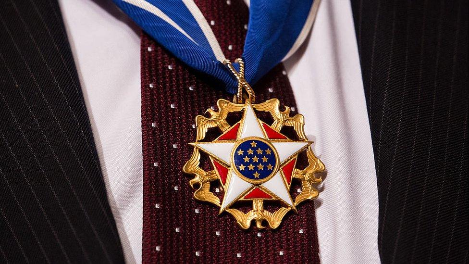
[request] Give me the range from the camera to the white enamel star @ (239, 182).
A. 16 inches B. 11 inches
[reply] B
[request] How far is the gold eagle figure @ (201, 179) from me, looking through this camera?
A. 11 inches B. 27 inches C. 7 inches D. 17 inches
[reply] A
[request] Between the gold chain loop @ (240, 81) and the red enamel triangle @ (257, 194), what's the distance?
A. 2 inches B. 4 inches
[reply] A
[request] Distance of the gold eagle figure @ (201, 179) relative to the medal @ (252, 158)? Round it.
[reply] 1 inch
[request] If I'm looking through this camera, how far away is the gold chain loop @ (240, 81)?
A. 12 inches B. 26 inches
[reply] A
